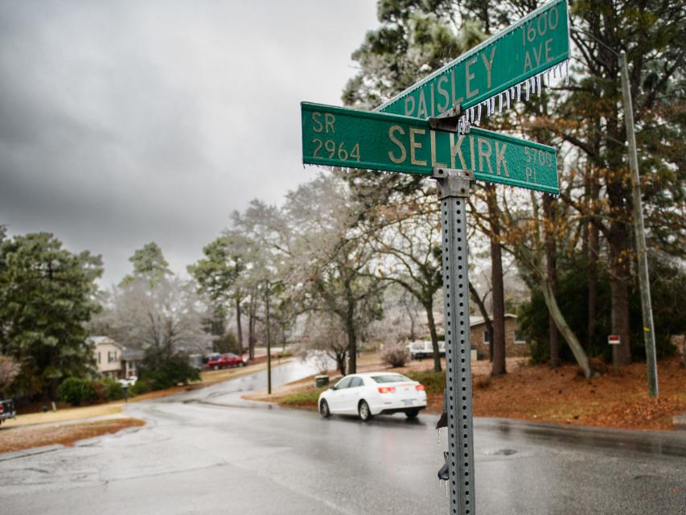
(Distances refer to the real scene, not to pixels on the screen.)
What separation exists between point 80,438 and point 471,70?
17276mm

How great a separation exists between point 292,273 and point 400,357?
17515mm

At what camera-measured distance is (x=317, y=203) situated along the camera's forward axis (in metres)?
28.1

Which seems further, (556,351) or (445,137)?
(556,351)

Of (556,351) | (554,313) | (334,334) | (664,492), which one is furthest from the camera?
(334,334)

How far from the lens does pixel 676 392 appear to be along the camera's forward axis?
14901 millimetres

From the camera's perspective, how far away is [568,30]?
216 centimetres

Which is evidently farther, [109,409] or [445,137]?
[109,409]

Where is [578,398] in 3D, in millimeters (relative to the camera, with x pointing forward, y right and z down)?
(16639, 6955, 4166)

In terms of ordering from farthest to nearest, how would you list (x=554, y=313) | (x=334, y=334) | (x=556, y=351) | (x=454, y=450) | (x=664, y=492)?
(x=334, y=334), (x=556, y=351), (x=554, y=313), (x=664, y=492), (x=454, y=450)

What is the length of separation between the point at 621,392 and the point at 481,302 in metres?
11.0

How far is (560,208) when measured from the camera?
17.9 metres

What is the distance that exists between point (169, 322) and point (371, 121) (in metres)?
50.2

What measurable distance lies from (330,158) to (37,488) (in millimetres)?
8830

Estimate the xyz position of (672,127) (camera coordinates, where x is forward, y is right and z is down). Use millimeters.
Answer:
(17816, 10394, -4096)

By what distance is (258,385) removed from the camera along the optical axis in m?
46.7

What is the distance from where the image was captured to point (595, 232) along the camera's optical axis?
21209mm

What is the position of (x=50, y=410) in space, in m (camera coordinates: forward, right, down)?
(41.52, -21.87, 11.45)

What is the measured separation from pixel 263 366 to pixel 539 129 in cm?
5584

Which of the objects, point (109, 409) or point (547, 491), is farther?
point (109, 409)

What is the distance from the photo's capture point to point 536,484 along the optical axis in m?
7.36

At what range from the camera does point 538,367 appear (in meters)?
24.0

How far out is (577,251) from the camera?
23148 millimetres
